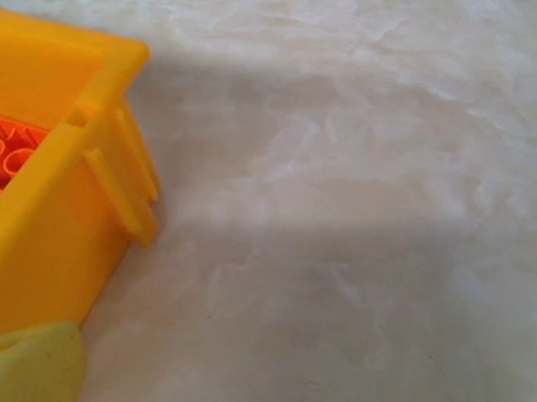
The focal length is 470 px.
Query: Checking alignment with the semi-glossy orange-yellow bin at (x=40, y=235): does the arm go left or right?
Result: I'm going with left.
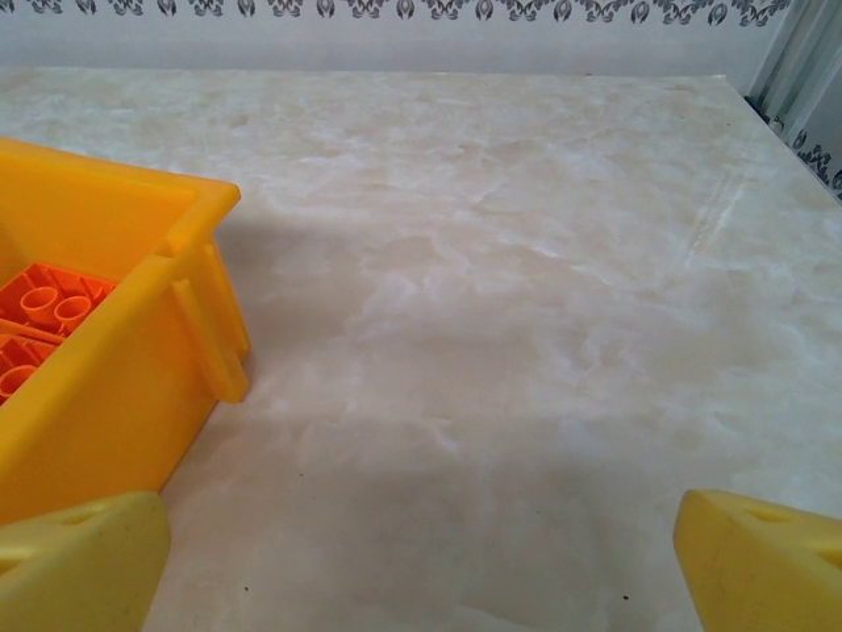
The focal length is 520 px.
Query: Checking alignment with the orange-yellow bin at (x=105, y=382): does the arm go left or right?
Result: I'm going with left.
